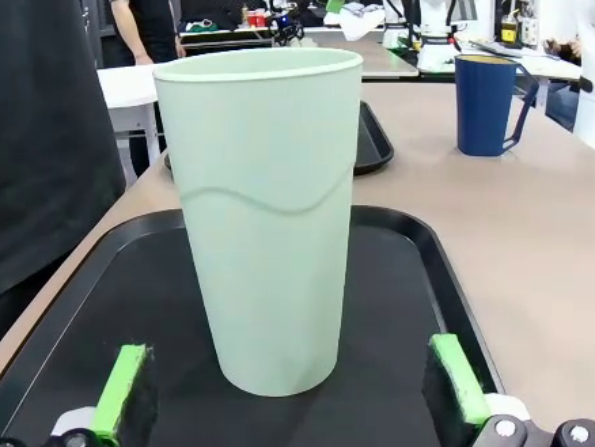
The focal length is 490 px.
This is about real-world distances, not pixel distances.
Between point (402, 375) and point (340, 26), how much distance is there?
396.6cm

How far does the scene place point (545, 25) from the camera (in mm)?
3990

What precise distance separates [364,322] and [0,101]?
329 millimetres

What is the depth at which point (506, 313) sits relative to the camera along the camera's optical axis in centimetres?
28.9

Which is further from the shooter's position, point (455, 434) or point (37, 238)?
point (37, 238)

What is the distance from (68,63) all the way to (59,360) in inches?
11.15

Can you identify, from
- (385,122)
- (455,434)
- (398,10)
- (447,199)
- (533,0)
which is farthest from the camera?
(533,0)

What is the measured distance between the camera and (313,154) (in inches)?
7.05

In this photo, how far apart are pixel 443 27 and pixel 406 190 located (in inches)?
65.61

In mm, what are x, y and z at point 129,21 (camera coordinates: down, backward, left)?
(-912, -2005, 756)

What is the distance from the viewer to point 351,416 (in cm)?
22.1

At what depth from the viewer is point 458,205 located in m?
0.434

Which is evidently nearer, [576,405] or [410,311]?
[576,405]

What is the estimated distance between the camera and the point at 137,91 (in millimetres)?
1063

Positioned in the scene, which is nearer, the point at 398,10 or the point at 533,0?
the point at 398,10

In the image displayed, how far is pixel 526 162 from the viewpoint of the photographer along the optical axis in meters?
0.540

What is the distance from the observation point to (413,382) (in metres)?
0.239

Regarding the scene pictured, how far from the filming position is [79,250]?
0.386m

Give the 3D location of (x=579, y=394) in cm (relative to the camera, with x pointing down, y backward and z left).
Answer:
(9.1, -22.0, -14.9)

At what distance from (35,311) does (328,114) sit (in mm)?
236

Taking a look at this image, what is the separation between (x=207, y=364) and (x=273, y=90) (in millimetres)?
159

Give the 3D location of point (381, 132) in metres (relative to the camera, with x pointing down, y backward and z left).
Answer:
(-0.114, -0.606, -0.105)

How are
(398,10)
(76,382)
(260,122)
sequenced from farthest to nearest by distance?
(398,10)
(76,382)
(260,122)
